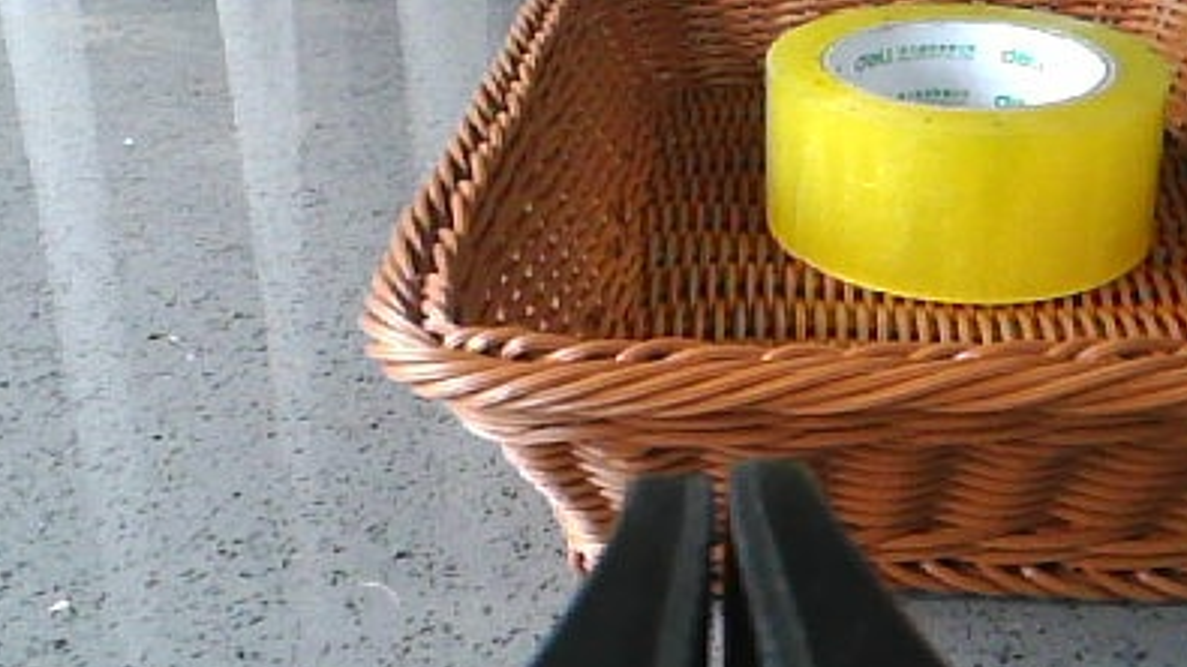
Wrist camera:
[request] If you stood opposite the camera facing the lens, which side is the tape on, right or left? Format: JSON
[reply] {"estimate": "left"}
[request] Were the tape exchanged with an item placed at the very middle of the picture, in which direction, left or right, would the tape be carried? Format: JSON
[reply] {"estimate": "left"}
